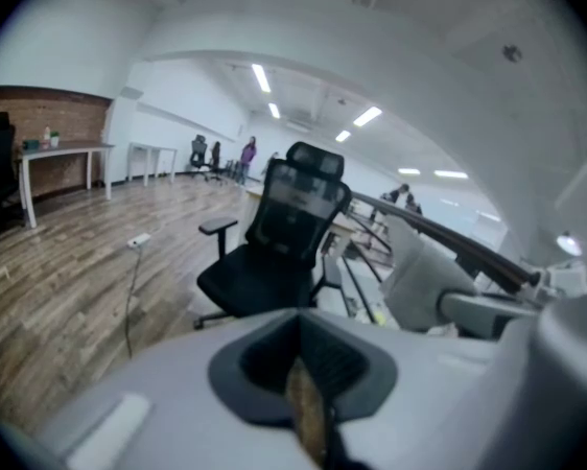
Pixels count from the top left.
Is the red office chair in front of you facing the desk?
The office chair in front of me is black, not red.
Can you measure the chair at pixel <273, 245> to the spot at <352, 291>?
They're about 1.43 m apart.
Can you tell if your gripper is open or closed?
No, I can't clearly tell from this view whether my gripper is open or closed.
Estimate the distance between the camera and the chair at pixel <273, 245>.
Somewhere near 0.94 m.
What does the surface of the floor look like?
Wood-grain planks
